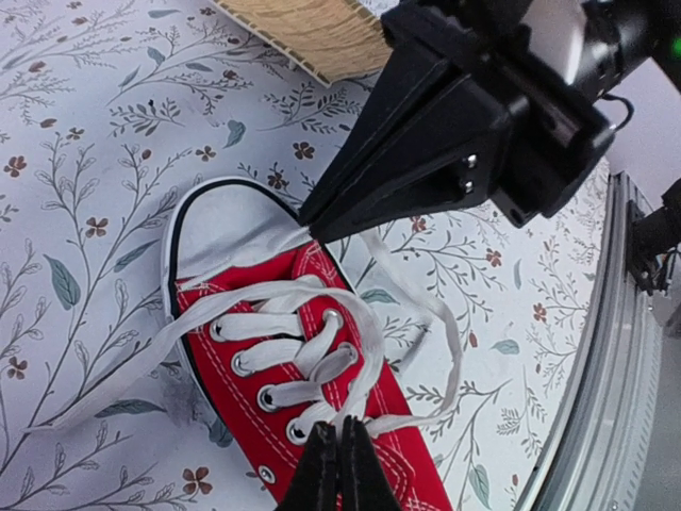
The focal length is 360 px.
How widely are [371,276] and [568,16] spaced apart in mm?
176

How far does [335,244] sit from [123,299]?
126 mm

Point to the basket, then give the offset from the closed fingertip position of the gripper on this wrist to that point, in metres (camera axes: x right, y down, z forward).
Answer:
(310,32), offset (-0.027, -0.265, 0.218)

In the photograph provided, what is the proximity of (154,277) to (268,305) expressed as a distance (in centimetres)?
7.5

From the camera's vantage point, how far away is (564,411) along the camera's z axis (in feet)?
0.755

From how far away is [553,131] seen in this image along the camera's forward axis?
0.333 ft

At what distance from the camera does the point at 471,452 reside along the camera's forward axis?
0.621 ft

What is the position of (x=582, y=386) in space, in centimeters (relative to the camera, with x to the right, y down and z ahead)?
(21.2, 11.8, 25.0)

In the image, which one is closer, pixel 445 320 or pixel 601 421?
pixel 445 320

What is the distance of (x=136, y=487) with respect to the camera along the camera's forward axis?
0.122m

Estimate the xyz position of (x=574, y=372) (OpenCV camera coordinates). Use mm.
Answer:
(201, 103, 253)

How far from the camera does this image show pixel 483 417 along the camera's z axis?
204mm

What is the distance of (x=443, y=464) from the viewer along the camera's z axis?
180mm

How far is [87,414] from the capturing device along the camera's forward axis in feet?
0.421

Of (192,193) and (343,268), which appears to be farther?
(343,268)

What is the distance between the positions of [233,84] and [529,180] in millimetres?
224

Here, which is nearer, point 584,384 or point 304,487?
point 304,487

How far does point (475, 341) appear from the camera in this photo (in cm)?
22.8
